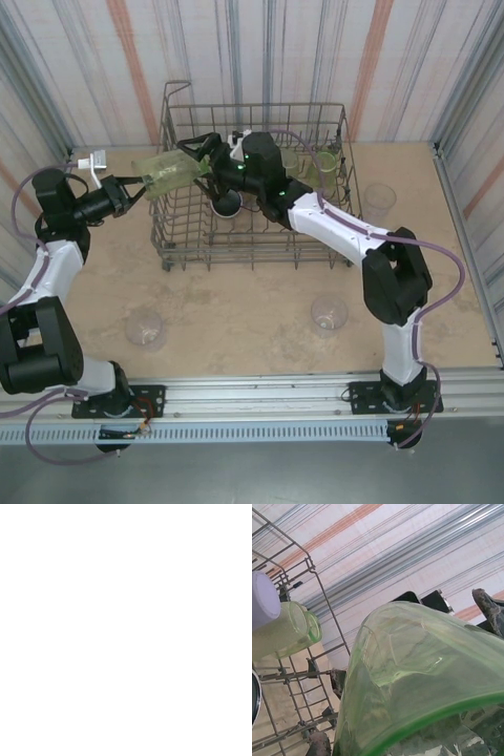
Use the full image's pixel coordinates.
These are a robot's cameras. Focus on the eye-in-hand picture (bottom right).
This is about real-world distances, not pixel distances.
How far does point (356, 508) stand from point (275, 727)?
0.49 meters

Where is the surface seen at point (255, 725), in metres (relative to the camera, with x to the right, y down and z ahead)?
(-0.202, 0.158, 0.442)

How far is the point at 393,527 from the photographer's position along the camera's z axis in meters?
0.80

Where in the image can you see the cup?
[431, 664]

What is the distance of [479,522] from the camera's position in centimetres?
91.7

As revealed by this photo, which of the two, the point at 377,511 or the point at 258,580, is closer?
the point at 258,580

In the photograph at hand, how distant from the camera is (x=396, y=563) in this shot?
3.116 ft

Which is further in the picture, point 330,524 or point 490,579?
point 490,579

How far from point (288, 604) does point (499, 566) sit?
2.278 ft

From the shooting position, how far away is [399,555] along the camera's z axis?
0.94 meters

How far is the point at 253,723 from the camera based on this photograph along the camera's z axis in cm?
29.5

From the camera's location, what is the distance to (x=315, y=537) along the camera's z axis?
0.67 metres

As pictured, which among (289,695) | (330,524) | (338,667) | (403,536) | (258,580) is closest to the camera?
(258,580)

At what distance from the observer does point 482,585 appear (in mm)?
905

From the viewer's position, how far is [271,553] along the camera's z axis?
0.64m

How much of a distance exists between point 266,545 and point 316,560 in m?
0.18

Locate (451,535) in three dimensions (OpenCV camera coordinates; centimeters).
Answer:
(21.7, -28.2, 92.2)

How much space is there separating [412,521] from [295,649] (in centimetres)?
49.7
